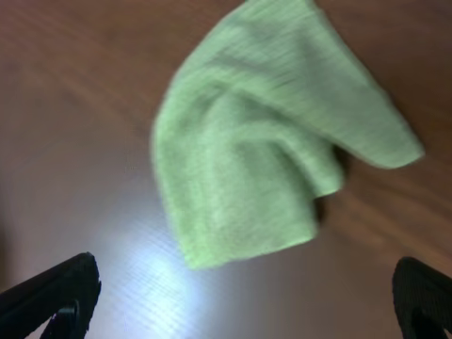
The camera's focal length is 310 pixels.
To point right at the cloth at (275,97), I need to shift 24 millimetres right and 23 millimetres up.
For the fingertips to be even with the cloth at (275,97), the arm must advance 163 millimetres.
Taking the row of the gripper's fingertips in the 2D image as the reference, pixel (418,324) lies below it.
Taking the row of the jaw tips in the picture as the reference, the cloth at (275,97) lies above it.
